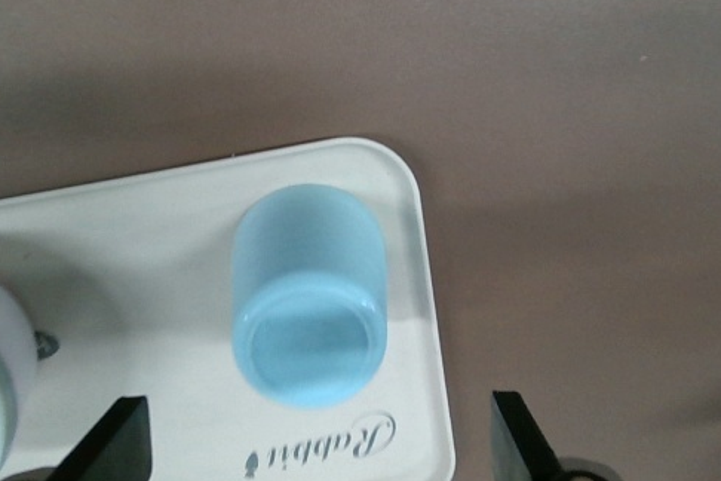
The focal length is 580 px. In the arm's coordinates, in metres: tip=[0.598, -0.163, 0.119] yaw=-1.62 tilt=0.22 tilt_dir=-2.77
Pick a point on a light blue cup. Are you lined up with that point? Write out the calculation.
Light blue cup: pixel (310, 262)
Going straight down, the gripper lands at: (319, 335)
Gap right in the picture ≈ -0.002 m
Gap up in the picture ≈ 0.022 m
Picture right, in the arm's axes = (cos(yaw), sin(yaw)) = (cos(-1.62), sin(-1.62)) = (-0.049, -0.999)
Picture up, in the arm's axes = (-sin(yaw), cos(yaw)) = (0.999, -0.049)
Move = gap right × picture right + gap up × picture up = -0.002 × (-0.049, -0.999) + 0.022 × (0.999, -0.049) = (0.022, 0.001) m
Target = tip + move = (0.598, -0.163) + (0.022, 0.001) = (0.620, -0.162) m
Length of the move = √(0.022² + 0.001²) = 0.022 m
Lined up (within 0.02 m)? 0.022 ≥ 0.02, so no
